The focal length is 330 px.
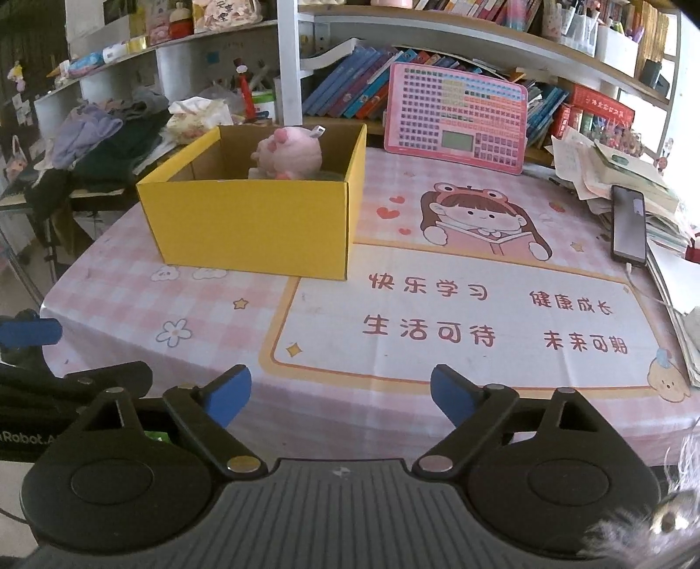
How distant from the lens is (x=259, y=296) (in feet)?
1.133

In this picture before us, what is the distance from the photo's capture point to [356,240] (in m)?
0.420

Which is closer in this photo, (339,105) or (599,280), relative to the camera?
(599,280)

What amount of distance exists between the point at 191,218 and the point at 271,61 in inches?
31.63

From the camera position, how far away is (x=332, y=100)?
706 millimetres

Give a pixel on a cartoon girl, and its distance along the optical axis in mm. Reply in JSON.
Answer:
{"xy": [481, 218], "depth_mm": 473}

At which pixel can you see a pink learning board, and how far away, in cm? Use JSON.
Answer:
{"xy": [455, 117], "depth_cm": 60.5}

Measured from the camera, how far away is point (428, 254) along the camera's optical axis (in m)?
0.401

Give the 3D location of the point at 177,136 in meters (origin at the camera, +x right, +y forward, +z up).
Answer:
(-0.344, 0.575, 0.329)

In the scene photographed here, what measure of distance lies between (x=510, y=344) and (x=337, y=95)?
0.688 meters

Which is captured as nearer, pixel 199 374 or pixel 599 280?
pixel 199 374

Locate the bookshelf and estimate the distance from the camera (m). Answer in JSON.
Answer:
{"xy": [437, 39], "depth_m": 0.659}

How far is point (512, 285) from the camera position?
1.190 feet

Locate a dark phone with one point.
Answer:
(629, 228)

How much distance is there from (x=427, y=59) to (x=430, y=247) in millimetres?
512

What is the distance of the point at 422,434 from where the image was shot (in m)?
0.260

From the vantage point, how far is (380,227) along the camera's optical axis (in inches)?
17.48

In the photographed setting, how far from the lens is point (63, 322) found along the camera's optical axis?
0.324 metres

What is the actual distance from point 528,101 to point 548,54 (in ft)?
0.499

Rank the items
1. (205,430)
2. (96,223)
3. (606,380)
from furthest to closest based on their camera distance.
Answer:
1. (96,223)
2. (606,380)
3. (205,430)

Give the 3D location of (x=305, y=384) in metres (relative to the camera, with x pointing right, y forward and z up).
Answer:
(-0.029, 0.271, -0.079)
